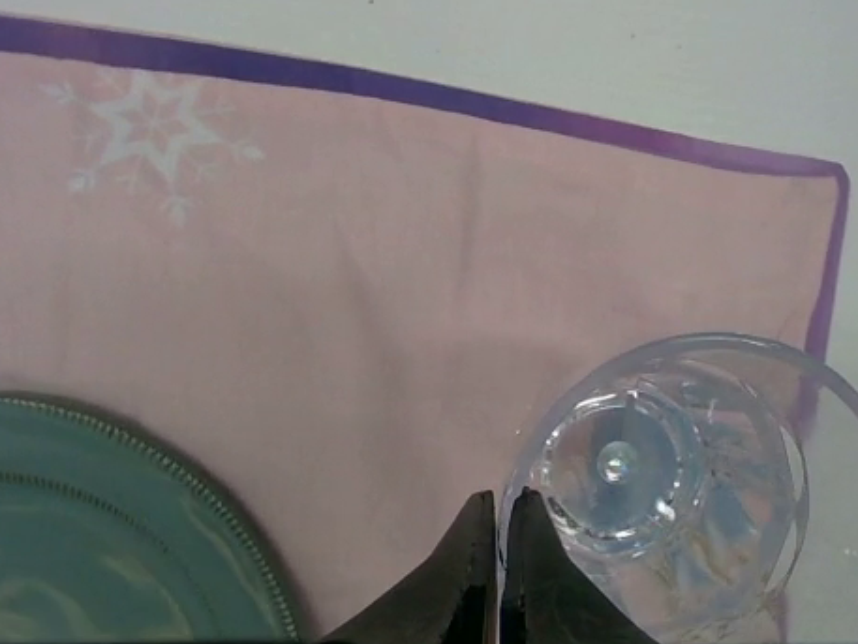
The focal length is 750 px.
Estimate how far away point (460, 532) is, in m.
0.115
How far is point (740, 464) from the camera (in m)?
0.281
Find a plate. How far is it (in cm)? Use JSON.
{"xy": [77, 532], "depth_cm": 25.7}
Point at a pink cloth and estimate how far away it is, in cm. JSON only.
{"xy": [337, 293], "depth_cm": 26.7}
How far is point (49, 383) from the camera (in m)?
0.257
